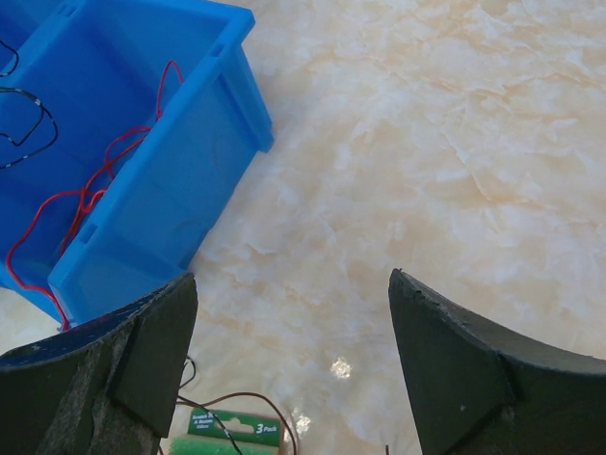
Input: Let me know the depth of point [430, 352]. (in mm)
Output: 104
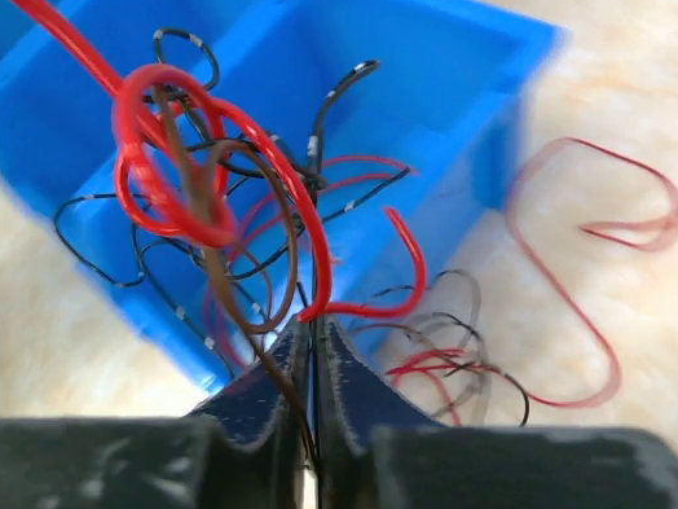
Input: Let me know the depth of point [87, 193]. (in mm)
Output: 266
